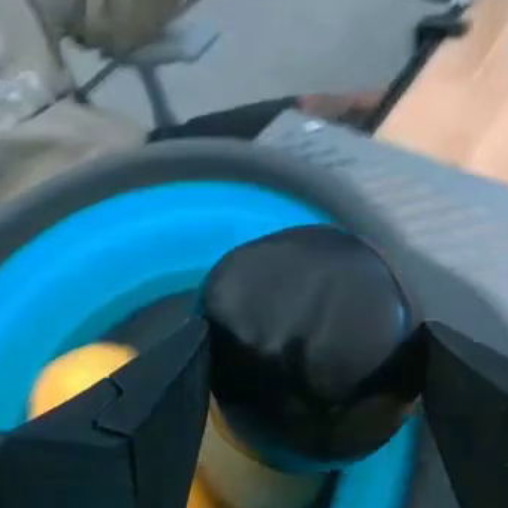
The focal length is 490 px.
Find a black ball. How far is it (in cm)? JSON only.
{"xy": [304, 302], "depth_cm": 10.2}
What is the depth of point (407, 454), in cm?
12.8
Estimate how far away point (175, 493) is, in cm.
7.9
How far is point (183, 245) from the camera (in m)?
0.200
